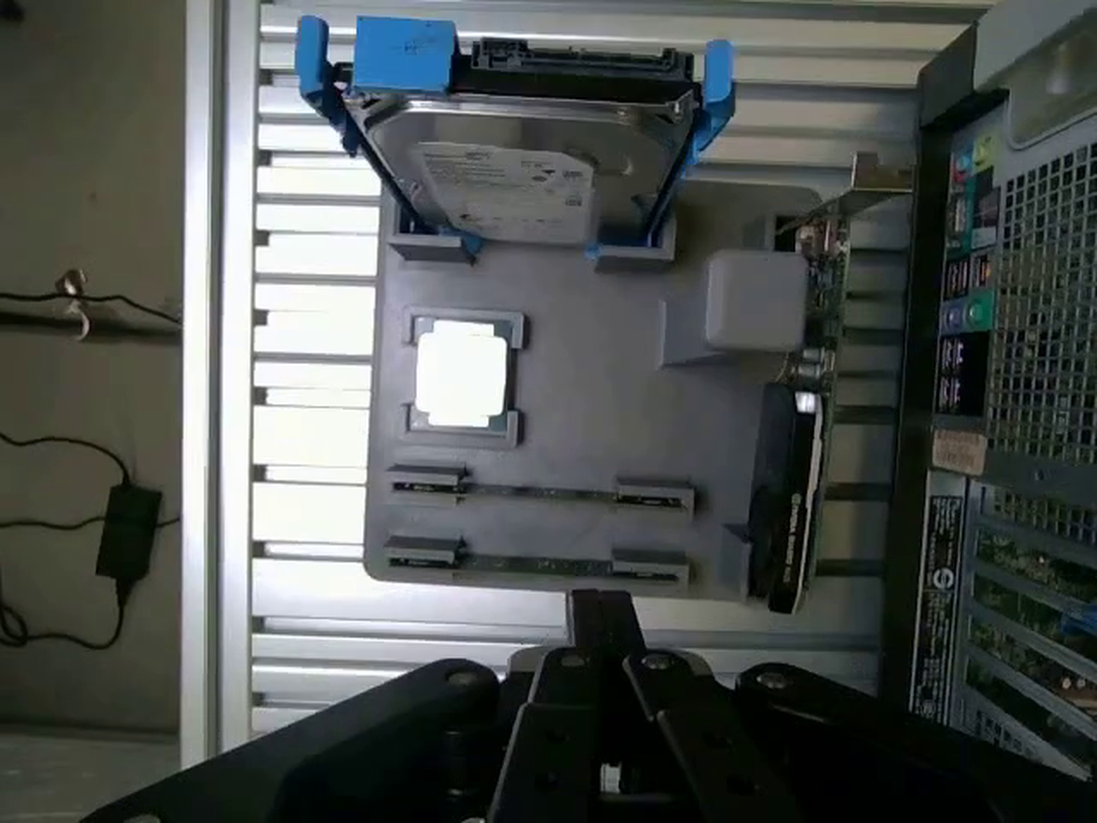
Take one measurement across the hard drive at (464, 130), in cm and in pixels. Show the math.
Actual span ≈ 11.2 cm
Endpoints: (330, 121), (704, 147)
Span in pixels = √((704 - 330)² + (147 - 121)²) = 375 px
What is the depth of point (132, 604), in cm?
117.2
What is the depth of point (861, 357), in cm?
33.7
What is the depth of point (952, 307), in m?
0.306
